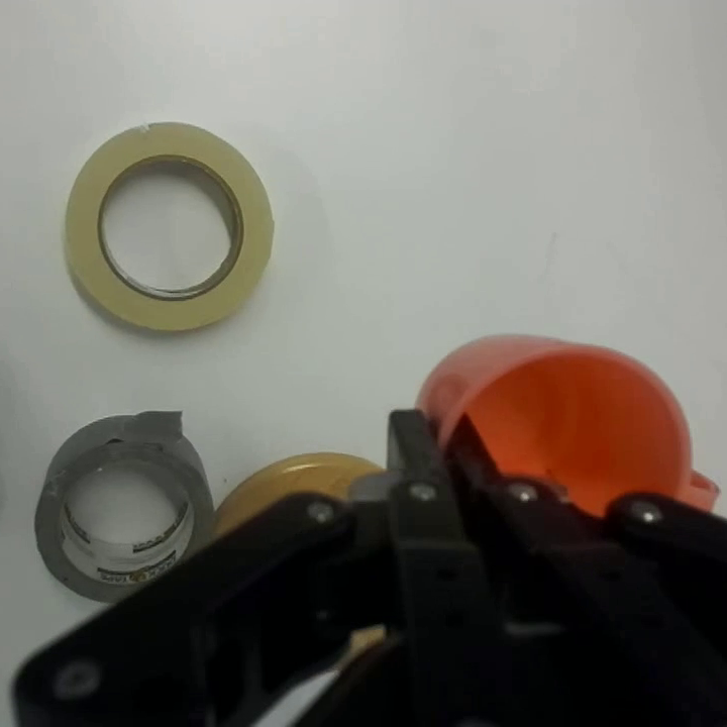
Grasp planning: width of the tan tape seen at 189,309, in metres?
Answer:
0.116 metres
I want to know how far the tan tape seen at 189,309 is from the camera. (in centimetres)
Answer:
43.6 centimetres
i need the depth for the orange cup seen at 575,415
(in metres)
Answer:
0.187 metres
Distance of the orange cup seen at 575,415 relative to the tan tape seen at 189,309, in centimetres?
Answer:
28.5 centimetres
